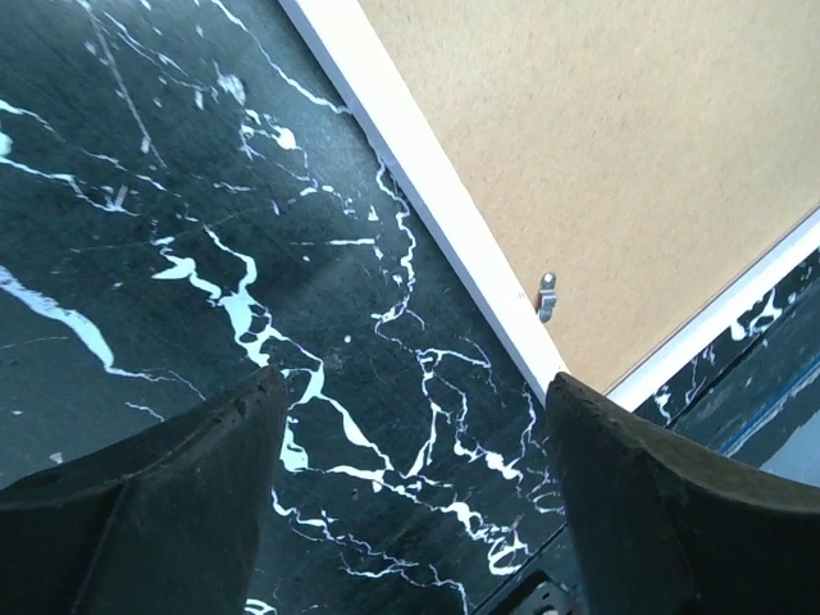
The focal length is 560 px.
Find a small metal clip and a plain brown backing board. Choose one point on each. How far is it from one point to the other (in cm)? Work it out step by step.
Small metal clip: pixel (547, 297), depth ≈ 24.5 cm
Plain brown backing board: pixel (650, 124), depth ≈ 23.1 cm
Gap in the image plane ≈ 8.3 cm
Depth gap = 24.5 - 23.1 = 1.4 cm
Distance = sqrt(gap in the image plane^2 + depth gap^2) = sqrt(8.3^2 + 1.4^2) = 8.4 cm
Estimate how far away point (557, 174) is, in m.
0.222
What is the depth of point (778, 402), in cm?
39.5
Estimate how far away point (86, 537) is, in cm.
6.2
